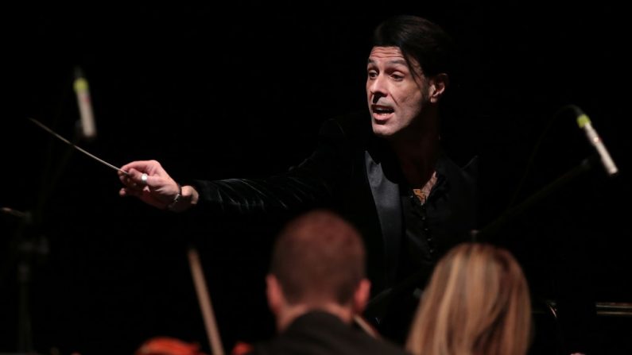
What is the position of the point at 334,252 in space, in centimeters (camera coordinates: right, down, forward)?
(4, 16, 454)

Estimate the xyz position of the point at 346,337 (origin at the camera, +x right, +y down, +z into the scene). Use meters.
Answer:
(0.06, 0.31, 4.20)

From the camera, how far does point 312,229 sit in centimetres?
460

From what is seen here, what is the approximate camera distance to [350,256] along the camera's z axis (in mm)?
4582

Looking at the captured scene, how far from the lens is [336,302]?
446 cm

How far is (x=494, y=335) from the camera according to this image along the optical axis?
5211mm

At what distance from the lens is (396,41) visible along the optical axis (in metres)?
7.99

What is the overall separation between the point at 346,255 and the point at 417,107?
3481 millimetres

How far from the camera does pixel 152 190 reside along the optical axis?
24.0 feet

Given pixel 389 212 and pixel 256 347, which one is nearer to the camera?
pixel 256 347

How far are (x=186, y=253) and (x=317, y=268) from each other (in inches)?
180

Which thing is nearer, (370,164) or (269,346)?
(269,346)

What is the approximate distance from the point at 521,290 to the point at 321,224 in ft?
2.92

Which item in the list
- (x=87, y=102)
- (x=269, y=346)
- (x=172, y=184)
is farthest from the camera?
(x=172, y=184)

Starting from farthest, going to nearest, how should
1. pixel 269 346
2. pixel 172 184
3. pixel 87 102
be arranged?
pixel 172 184, pixel 87 102, pixel 269 346

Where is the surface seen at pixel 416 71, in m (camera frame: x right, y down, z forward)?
(0.37, -0.39, 8.04)

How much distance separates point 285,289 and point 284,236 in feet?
0.64

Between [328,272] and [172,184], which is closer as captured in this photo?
[328,272]

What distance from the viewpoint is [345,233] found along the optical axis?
4.64m

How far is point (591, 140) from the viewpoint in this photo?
6141 mm

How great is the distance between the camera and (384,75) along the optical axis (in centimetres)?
797

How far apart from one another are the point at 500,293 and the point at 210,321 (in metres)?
1.07

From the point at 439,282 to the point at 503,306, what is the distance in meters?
0.17
